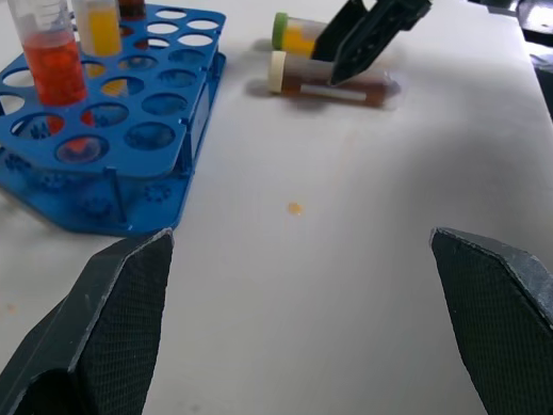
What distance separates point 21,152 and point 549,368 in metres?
0.233

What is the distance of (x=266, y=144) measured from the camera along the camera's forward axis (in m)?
0.309

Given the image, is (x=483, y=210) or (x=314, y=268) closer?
(x=314, y=268)

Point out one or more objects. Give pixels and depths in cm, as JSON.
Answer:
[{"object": "green cap", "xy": [279, 31], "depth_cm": 42.6}]

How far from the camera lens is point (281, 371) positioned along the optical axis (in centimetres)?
17.8

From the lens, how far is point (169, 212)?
243 millimetres

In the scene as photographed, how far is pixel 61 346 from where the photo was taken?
0.191 feet

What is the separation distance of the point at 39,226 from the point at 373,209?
19.7cm

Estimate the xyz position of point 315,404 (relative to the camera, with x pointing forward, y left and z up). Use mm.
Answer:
(169, -16, -80)

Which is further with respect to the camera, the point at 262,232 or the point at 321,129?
the point at 321,129

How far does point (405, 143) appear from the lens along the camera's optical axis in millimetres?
328

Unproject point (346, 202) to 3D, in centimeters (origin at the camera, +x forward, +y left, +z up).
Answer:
(26.9, -4.4, 0.3)

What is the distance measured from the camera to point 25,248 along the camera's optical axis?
8.57 inches

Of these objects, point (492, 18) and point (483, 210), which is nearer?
point (483, 210)

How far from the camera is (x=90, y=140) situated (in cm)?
22.6

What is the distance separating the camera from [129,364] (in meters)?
0.072

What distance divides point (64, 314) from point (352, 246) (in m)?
0.192

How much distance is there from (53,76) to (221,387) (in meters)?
0.191
